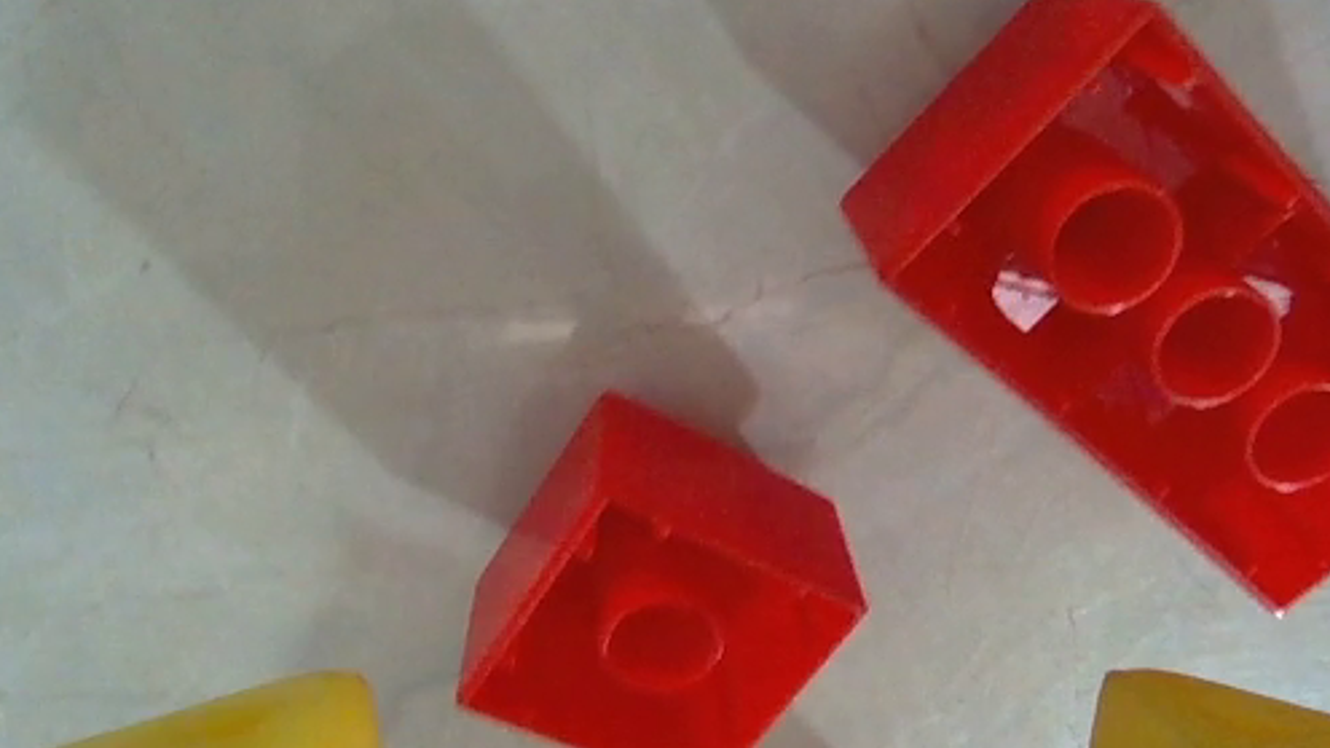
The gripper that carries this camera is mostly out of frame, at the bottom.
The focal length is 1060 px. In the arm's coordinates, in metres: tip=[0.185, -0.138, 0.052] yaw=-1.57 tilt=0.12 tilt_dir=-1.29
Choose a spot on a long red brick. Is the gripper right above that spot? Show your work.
Long red brick: pixel (1186, 325)
Going straight down, the gripper lands at: (714, 601)
Error right in the picture ≈ 0.046 m
Error up in the picture ≈ 0.029 m
Picture right, in the arm's axes = (cos(yaw), sin(yaw)) = (cos(-1.57), sin(-1.57)) = (0.001, -1.000)
Picture up, in the arm's axes = (-sin(yaw), cos(yaw)) = (1.000, 0.001)
Move = error right × picture right + error up × picture up = 0.046 × (0.001, -1.000) + 0.029 × (1.000, 0.001) = (0.029, -0.046) m
Target = tip + move = (0.185, -0.138) + (0.029, -0.046) = (0.214, -0.184) m
Distance to move = √(0.029² + (-0.046)²) = 0.054 m
Lined up (within 0.02 m)? 0.054 ≥ 0.02, so no
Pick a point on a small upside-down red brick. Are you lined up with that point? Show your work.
Small upside-down red brick: pixel (663, 593)
Going straight down, the gripper lands at: (714, 601)
Error right in the picture ≈ -0.005 m
Error up in the picture ≈ 0.002 m
Picture right, in the arm's axes = (cos(yaw), sin(yaw)) = (cos(-1.57), sin(-1.57)) = (0.001, -1.000)
Picture up, in the arm's axes = (-sin(yaw), cos(yaw)) = (1.000, 0.001)
Move = error right × picture right + error up × picture up = -0.005 × (0.001, -1.000) + 0.002 × (1.000, 0.001) = (0.002, 0.005) m
Target = tip + move = (0.185, -0.138) + (0.002, 0.005) = (0.187, -0.133) m
Distance to move = √(0.002² + 0.005²) = 0.005 m
Lined up (within 0.02 m)? 0.005 < 0.02, so yes
